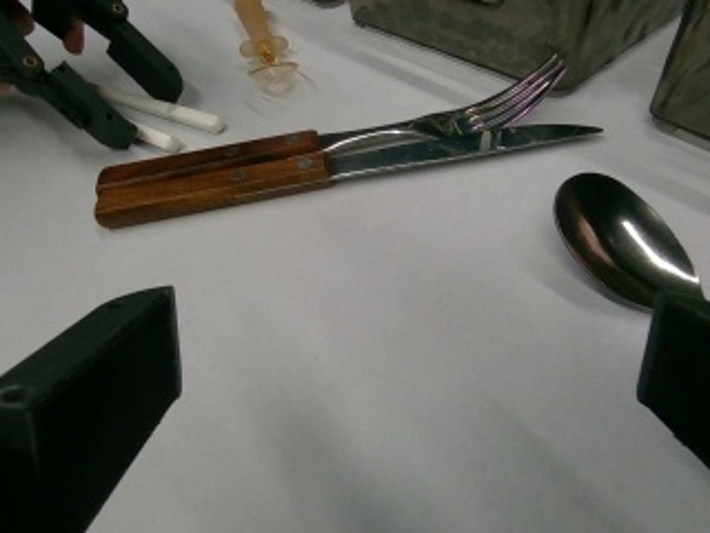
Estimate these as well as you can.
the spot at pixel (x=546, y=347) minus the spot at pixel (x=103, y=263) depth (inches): -2.1
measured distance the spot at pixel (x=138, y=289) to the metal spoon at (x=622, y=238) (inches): 6.4
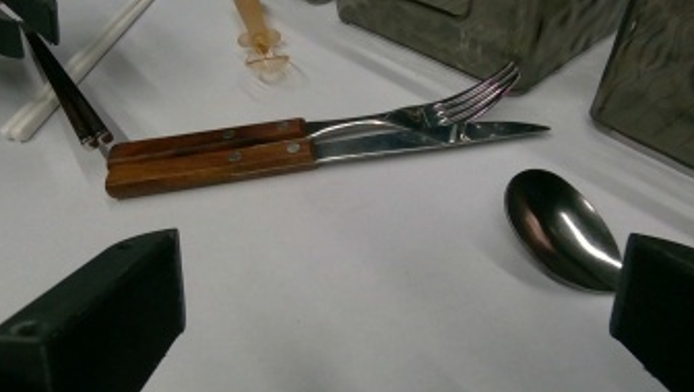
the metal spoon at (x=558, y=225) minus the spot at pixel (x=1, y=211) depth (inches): -2.5
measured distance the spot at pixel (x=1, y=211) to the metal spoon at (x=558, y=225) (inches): 9.7
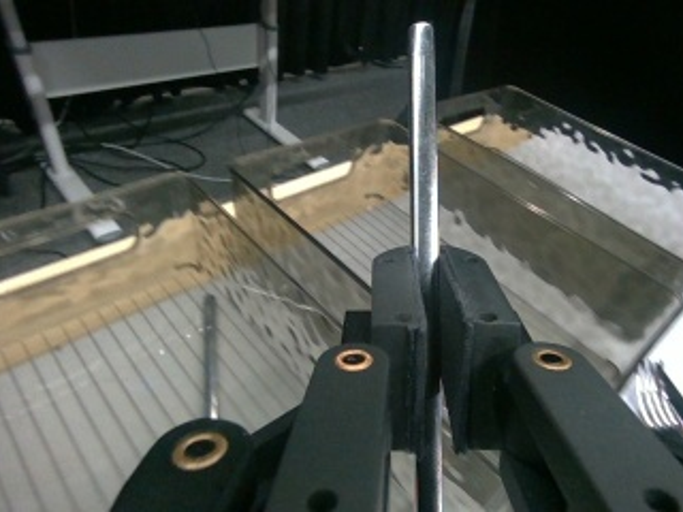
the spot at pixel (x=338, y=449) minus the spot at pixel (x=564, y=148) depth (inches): -16.4
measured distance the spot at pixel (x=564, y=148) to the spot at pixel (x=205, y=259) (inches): 14.8
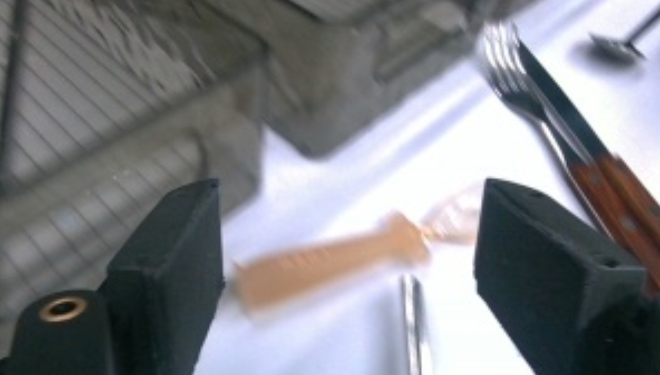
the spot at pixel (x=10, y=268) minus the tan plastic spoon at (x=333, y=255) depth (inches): -2.4
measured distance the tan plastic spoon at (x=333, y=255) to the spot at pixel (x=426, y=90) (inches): 5.4
